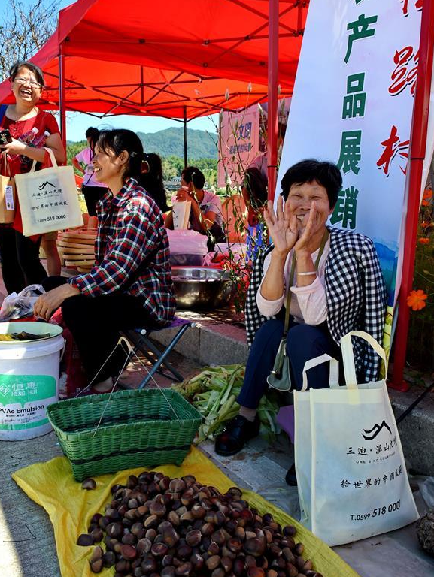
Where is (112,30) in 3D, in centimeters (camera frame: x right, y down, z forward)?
(-111, -274, 555)

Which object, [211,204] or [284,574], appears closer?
[284,574]

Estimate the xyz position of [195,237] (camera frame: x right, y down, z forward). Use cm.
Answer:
(-20, -49, 505)

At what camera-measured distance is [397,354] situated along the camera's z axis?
2.60m

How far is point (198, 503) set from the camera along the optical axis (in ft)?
6.23

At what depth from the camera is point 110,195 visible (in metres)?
3.17

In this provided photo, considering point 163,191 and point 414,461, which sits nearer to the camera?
point 414,461

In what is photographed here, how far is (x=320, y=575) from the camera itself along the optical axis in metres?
1.73

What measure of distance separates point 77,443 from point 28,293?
1497mm

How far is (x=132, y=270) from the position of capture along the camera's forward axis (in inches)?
118

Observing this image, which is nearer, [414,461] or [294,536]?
[294,536]

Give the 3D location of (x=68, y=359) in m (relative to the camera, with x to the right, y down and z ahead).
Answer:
(-0.93, 0.45, 3.29)

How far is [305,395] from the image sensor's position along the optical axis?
186cm

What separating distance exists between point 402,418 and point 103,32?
4.95m

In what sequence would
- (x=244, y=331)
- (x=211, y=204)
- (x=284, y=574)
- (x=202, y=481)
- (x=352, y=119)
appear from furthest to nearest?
1. (x=211, y=204)
2. (x=244, y=331)
3. (x=352, y=119)
4. (x=202, y=481)
5. (x=284, y=574)

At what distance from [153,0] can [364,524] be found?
16.7ft

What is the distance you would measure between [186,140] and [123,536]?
977 centimetres

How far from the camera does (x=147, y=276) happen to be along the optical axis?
10.3ft

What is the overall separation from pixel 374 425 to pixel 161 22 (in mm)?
5219

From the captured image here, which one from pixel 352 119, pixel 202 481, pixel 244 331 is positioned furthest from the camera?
pixel 244 331

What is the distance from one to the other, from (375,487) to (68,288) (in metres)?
1.91

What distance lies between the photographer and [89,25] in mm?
5304

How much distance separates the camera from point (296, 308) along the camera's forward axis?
258cm
